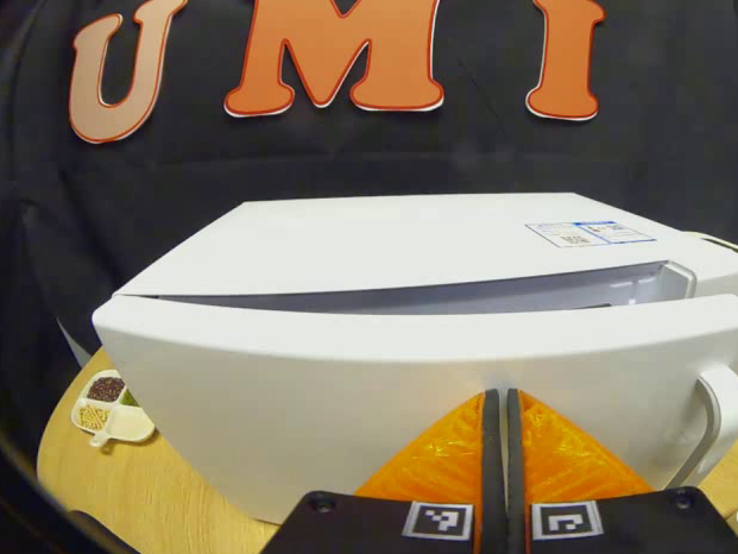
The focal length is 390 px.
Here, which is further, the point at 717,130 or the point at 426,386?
the point at 717,130

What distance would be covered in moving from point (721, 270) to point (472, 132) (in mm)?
514

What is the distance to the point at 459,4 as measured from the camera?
0.475 metres

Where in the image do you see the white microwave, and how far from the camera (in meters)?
(399,245), 0.236 meters

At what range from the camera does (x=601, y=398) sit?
0.126 m

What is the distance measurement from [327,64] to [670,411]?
63.4 cm

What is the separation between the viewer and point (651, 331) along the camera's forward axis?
4.60 inches

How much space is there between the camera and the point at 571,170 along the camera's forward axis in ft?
1.992

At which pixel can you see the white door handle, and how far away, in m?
(725, 409), 0.095 m

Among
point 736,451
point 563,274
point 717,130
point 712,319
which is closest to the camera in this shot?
point 712,319

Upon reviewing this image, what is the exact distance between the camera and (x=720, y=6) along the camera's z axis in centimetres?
40.5

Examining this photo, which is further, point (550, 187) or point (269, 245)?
point (550, 187)

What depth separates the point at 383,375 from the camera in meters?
0.134

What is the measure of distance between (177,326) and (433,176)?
538mm

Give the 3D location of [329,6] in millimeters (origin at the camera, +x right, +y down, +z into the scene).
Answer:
(-109, -476, 471)

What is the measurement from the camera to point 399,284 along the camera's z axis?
0.181 metres

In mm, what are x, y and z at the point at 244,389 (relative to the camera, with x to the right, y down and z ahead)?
(-55, 52, 148)

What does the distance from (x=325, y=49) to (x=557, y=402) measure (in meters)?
0.612

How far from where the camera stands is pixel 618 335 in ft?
0.390
